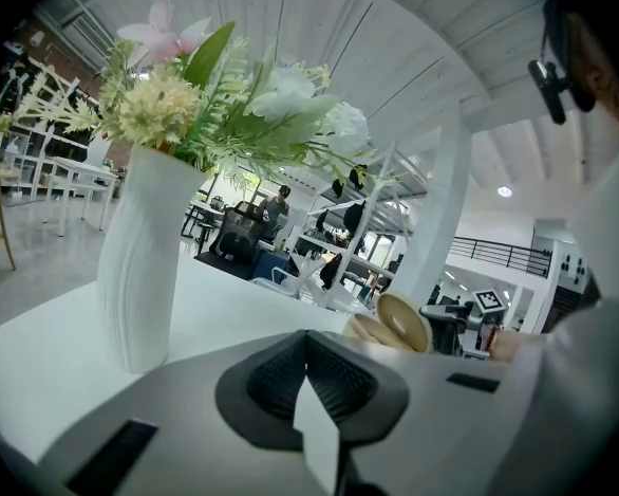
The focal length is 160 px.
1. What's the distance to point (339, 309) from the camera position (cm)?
116.9 cm
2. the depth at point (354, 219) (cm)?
108.5 cm
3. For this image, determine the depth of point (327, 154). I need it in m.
0.125 m
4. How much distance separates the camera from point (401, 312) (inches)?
15.0 in
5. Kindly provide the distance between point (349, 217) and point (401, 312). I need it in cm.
79.8 cm
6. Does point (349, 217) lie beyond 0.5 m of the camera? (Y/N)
Y
